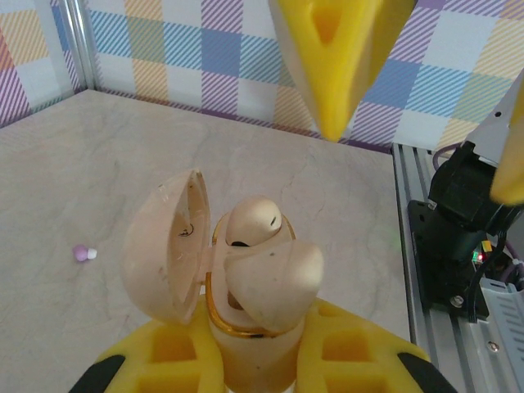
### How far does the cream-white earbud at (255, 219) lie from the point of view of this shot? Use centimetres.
~7.5 centimetres.

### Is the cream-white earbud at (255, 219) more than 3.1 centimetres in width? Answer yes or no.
No.

